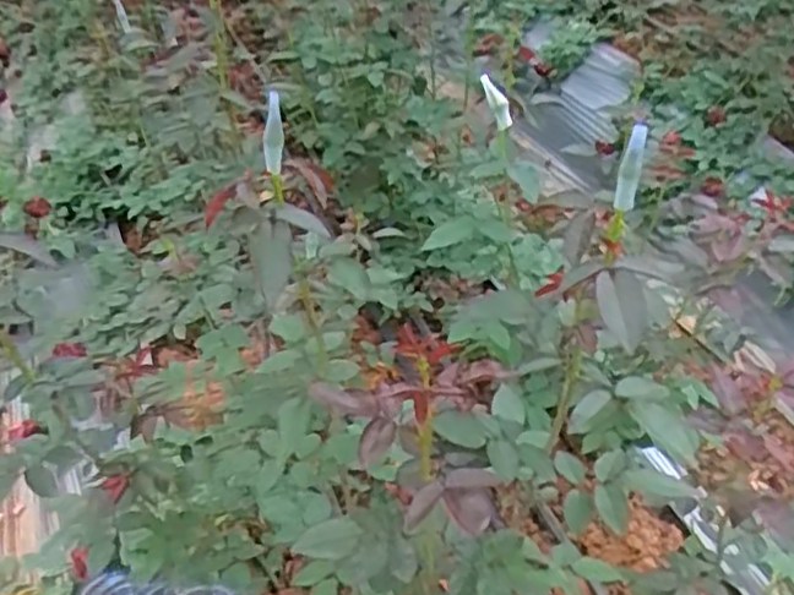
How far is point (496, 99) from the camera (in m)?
0.806
